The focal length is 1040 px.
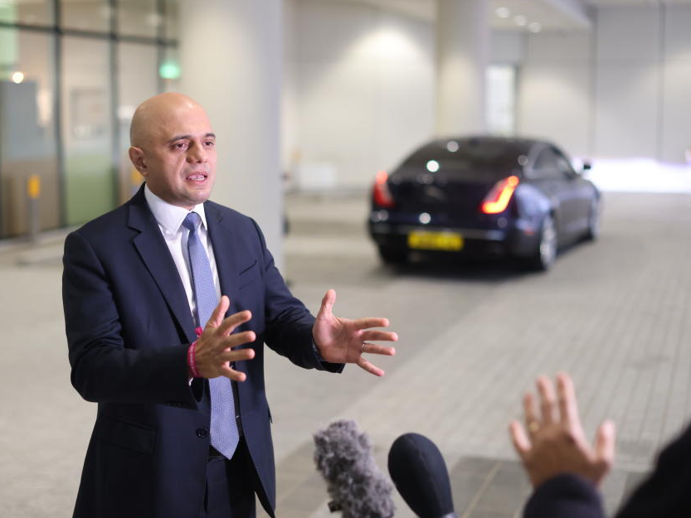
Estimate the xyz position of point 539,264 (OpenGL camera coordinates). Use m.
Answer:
(2.21, -0.07, -11.81)

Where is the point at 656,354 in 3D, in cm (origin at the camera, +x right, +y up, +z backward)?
(239, -73, -799)

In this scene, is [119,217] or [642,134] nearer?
[119,217]

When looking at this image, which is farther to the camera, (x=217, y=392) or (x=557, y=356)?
(x=557, y=356)

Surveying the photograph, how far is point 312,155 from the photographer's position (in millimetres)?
25144

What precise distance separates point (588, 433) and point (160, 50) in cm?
1468

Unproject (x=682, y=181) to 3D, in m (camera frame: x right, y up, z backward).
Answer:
(9.72, 2.25, -30.02)

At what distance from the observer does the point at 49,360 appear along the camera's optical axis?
762cm

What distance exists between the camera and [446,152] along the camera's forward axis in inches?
470

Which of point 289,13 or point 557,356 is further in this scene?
point 289,13

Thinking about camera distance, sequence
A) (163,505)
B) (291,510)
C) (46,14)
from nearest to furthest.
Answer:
(163,505)
(291,510)
(46,14)

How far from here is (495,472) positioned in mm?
5237

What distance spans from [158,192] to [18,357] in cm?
533

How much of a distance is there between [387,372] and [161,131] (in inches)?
190

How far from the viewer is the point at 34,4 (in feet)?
48.7

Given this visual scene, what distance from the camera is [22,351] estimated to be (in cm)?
790

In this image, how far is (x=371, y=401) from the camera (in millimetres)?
6637

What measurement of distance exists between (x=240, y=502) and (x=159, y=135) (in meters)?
1.05

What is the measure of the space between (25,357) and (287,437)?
2754 millimetres

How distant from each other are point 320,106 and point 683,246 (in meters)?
12.1

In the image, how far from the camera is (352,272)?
11.9 meters

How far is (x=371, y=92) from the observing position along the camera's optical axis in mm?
25062

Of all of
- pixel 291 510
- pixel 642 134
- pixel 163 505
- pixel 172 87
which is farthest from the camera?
pixel 642 134
